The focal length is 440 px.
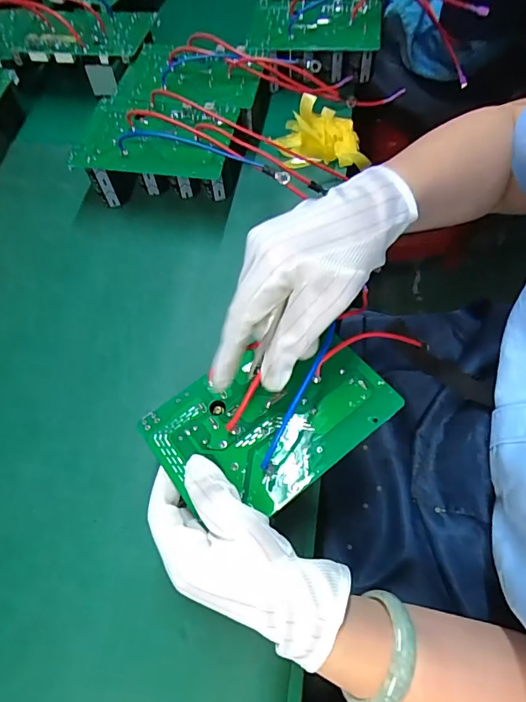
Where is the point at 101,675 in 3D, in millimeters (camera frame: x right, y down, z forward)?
(-109, 218, 297)

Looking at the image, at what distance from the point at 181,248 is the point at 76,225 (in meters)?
0.117

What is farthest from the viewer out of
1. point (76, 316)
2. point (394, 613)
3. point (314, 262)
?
point (76, 316)

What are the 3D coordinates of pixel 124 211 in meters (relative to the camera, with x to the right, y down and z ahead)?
(-0.151, -0.152, 0.482)

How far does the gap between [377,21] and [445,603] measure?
64.8 centimetres

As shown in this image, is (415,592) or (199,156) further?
(199,156)

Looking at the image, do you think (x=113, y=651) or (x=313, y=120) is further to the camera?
(x=313, y=120)

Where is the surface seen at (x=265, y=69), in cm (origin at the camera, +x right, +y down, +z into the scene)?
(0.3, -31.1, 48.6)

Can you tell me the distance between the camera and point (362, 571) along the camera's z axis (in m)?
0.387

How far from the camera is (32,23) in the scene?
0.558m

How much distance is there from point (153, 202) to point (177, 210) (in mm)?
29

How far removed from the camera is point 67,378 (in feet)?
1.296

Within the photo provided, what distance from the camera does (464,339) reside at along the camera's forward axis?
495mm

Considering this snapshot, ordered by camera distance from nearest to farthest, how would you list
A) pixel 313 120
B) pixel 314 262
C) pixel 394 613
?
pixel 314 262, pixel 394 613, pixel 313 120

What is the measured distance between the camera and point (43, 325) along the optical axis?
41.9 cm

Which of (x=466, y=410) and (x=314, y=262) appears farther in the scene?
(x=466, y=410)

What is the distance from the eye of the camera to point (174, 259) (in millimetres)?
458

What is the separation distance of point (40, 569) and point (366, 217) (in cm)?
33.9

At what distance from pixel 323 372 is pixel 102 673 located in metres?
0.255

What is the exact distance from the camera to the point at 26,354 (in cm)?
40.6

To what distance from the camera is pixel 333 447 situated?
300 millimetres

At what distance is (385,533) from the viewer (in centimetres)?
39.1

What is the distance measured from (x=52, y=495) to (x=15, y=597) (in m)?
0.072
